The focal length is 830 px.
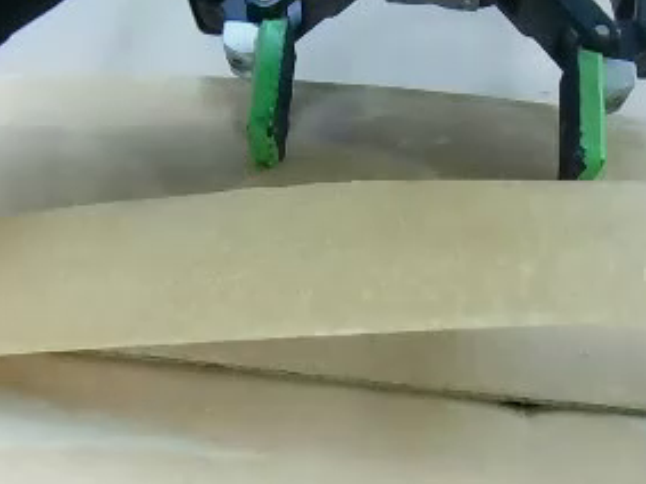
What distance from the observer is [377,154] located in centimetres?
24.8

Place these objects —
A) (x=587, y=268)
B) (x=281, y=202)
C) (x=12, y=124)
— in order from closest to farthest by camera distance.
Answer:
(x=587, y=268) → (x=281, y=202) → (x=12, y=124)

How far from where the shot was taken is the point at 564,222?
167mm

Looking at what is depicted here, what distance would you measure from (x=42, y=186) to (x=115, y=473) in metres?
0.102

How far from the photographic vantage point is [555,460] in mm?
175

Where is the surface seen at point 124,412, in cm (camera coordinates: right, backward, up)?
(-4.6, -18.4, -3.9)

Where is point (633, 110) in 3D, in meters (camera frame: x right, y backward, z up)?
(0.172, -0.438, 0.077)

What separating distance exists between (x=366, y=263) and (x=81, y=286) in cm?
6.5

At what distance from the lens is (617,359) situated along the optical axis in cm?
19.4

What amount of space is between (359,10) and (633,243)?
0.376 metres

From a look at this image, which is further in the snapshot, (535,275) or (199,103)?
(199,103)

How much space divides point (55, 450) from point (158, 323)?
0.135 ft

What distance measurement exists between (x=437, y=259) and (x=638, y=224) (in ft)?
0.141

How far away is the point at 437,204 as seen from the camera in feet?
0.575

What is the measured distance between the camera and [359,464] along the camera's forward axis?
0.175m

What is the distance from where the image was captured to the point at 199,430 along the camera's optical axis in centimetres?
18.1

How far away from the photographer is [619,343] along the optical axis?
19.8cm

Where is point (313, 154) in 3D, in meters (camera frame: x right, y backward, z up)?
(-0.003, -0.248, 0.027)

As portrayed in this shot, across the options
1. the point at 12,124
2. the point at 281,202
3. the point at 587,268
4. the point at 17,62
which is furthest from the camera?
the point at 17,62

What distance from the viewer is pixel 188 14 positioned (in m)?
0.504

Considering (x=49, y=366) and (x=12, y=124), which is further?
(x=12, y=124)

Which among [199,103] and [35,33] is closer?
[199,103]

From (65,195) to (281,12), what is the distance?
0.271 feet
